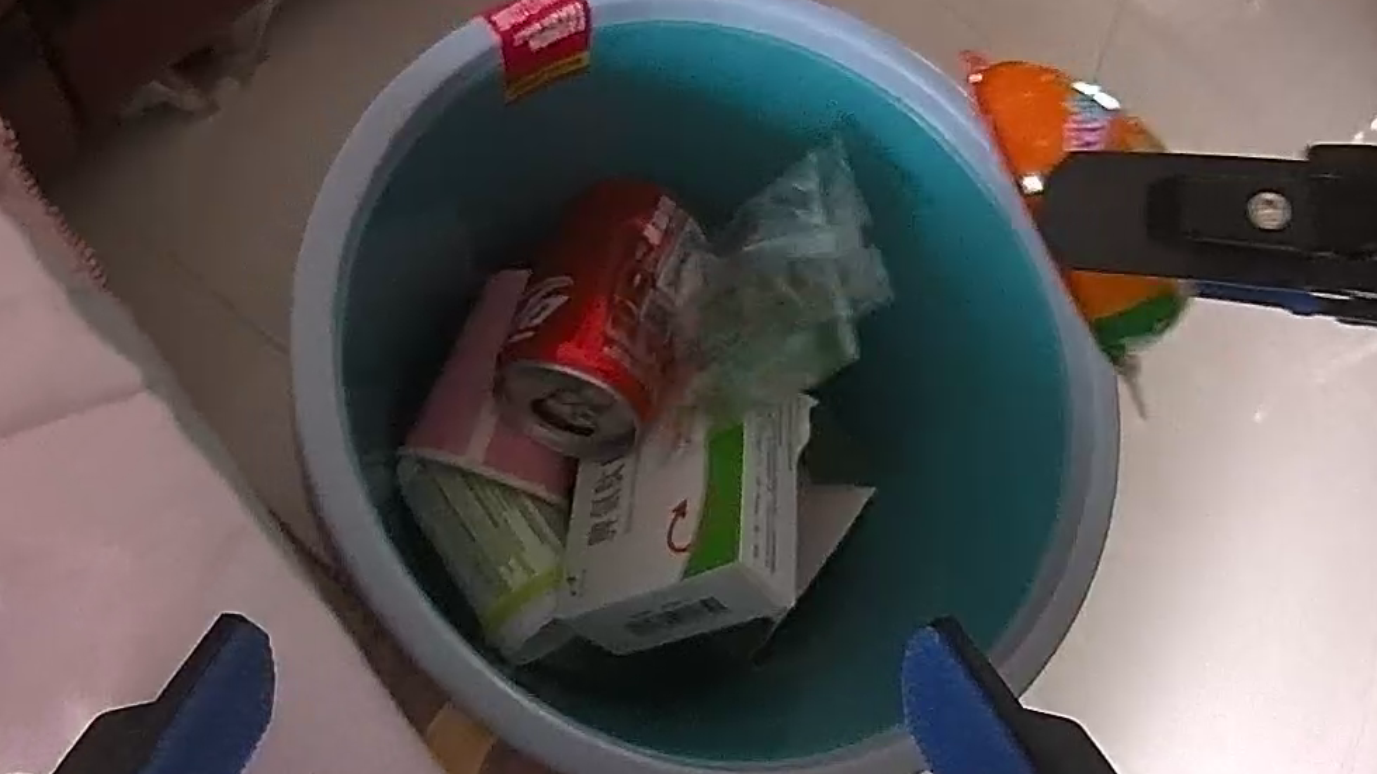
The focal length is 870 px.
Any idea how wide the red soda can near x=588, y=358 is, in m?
0.055
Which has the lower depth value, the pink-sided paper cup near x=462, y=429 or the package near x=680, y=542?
package
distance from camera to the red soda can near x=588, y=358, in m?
0.276
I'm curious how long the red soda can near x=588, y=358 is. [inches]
4.0
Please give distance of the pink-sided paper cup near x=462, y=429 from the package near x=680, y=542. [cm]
9.6
